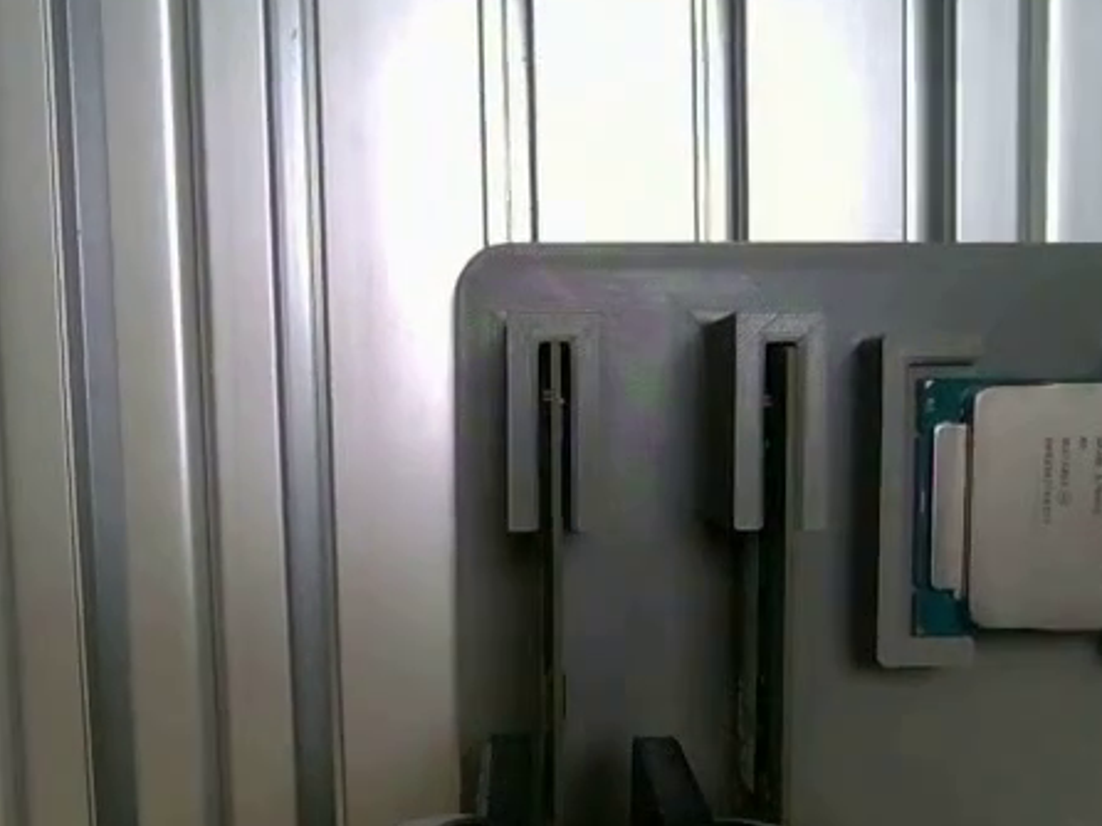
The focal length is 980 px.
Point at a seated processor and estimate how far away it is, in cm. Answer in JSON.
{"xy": [1066, 503], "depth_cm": 16.6}
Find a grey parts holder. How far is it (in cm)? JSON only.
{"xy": [668, 382], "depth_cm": 17.7}
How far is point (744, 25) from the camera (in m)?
0.183
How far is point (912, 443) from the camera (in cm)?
16.8
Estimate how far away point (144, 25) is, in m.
0.182
